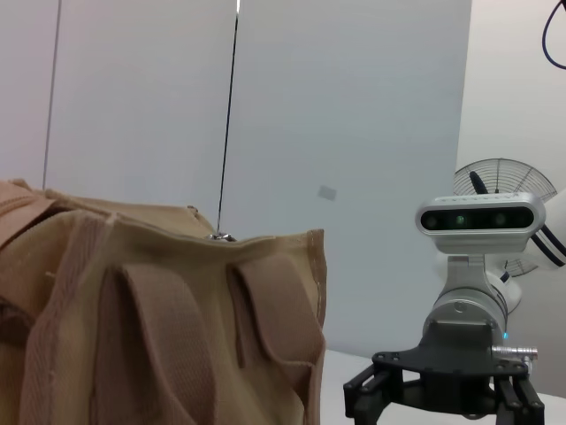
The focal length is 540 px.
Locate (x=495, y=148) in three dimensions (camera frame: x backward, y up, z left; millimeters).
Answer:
(-2201, 270, -885)

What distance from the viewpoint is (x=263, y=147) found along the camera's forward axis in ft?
3.230

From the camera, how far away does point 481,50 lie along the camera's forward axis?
2.187 meters

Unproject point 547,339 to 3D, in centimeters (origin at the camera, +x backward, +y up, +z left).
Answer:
(-201.2, -46.1, -100.1)

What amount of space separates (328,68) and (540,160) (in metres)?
1.551

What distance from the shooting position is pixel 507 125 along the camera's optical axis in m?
2.176

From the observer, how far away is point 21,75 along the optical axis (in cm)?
56.3

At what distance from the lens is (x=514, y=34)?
2.151 meters

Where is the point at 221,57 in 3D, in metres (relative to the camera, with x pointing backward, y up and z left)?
(-0.957, 0.279, 0.098)

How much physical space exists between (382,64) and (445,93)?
114 millimetres

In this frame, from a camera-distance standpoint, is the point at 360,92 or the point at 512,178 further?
the point at 512,178

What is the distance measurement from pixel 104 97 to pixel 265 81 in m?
0.362

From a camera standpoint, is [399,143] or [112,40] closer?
[112,40]

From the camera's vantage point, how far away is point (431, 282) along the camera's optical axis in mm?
903

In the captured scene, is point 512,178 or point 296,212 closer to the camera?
point 296,212

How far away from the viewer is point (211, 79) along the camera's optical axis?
3.073ft

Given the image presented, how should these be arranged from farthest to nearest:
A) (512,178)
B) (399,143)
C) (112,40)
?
(512,178) → (399,143) → (112,40)

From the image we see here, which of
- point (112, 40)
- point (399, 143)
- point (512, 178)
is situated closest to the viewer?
point (112, 40)

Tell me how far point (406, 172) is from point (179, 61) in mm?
408

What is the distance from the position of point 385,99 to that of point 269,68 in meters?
0.218

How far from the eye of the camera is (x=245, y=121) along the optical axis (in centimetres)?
99.5

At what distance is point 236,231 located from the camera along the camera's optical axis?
1.008 m

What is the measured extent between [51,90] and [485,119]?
6.381 ft
